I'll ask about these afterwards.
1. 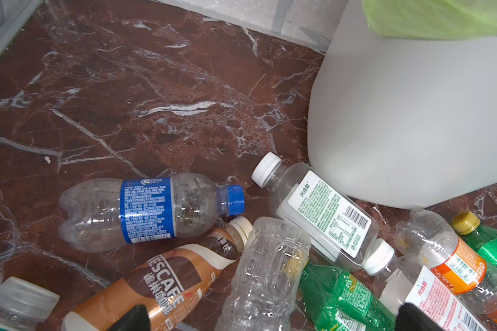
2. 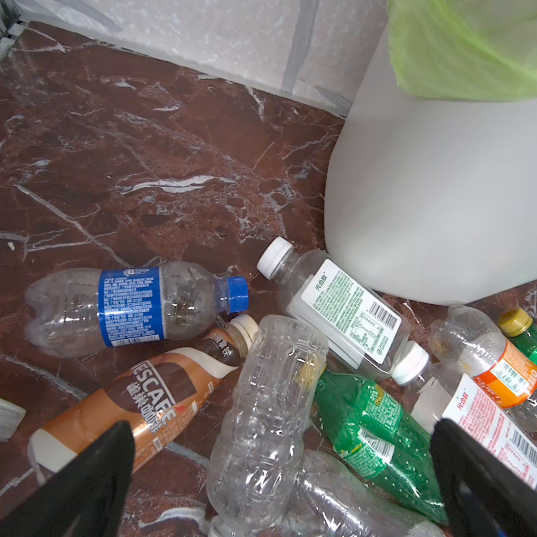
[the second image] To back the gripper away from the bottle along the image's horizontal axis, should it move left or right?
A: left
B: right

B

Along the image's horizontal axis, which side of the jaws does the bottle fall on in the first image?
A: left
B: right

A

